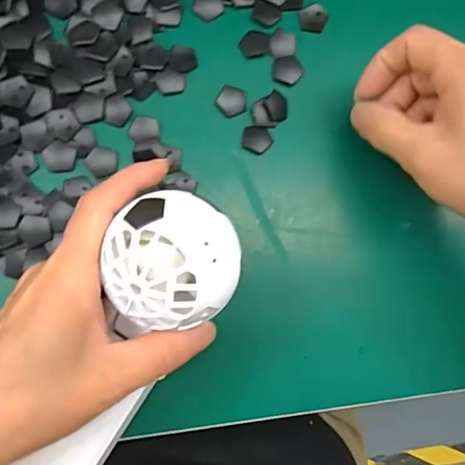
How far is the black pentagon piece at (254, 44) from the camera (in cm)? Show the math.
Edge pixels: (238, 44), (269, 44)
Physical size ≈ 2.0 cm
Size in the image = 269 − 238 = 31 px
Focal length ≈ 460 px
Distance = focal length × physical size ÷ size in the image = 460 × 2.0 ÷ 31 = 29.7 cm
